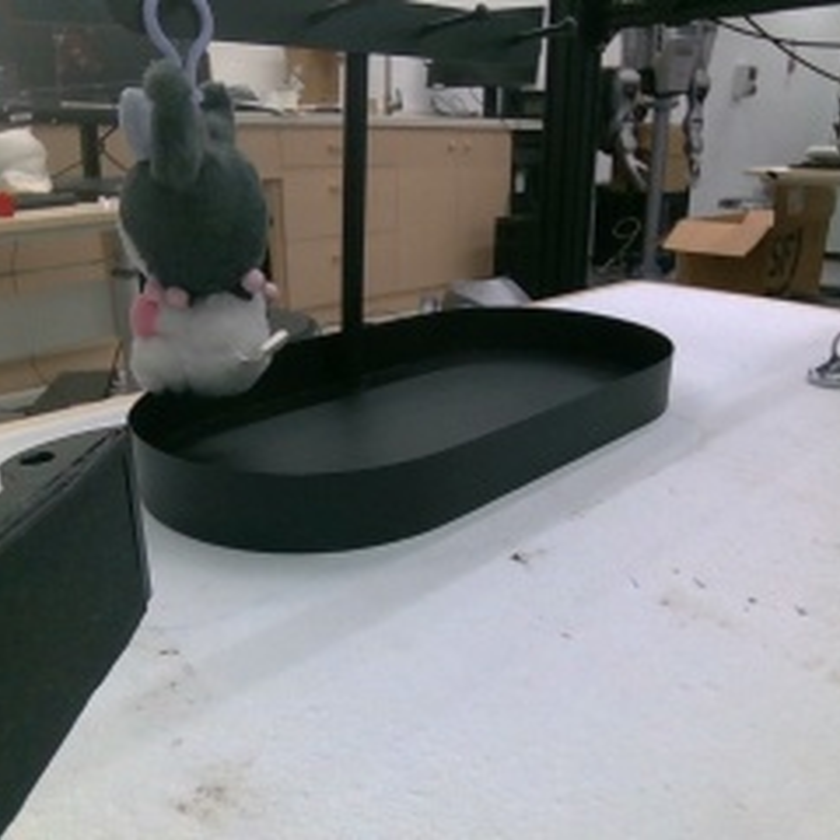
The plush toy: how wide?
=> ~5.5cm
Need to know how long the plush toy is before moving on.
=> ~12.3cm
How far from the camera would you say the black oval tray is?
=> ~38.7cm
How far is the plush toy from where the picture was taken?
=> ~29.0cm
